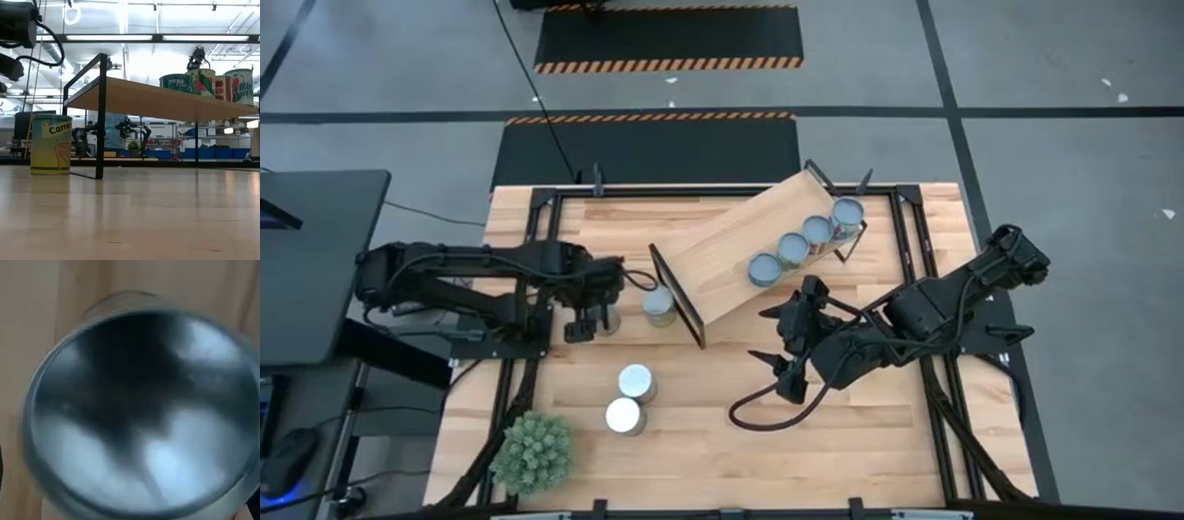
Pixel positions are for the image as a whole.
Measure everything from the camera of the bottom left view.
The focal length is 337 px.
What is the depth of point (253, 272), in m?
0.16
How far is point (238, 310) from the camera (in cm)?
16.9
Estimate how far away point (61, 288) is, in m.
0.17
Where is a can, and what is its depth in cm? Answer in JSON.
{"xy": [149, 418], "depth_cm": 8.5}
